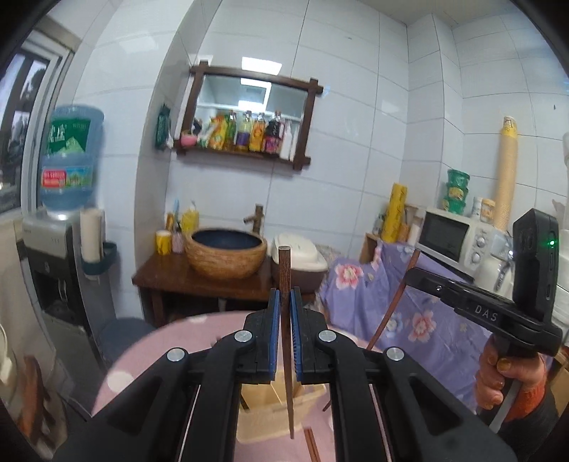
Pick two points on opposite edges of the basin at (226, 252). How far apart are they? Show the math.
True size ≈ 35.8 cm
Edge pixels: (184, 252), (266, 255)
Size in the image = √((266 − 184)² + (255 − 252)²) = 82 px
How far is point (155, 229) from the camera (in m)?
0.988
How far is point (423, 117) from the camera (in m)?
1.081
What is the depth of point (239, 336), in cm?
7.5
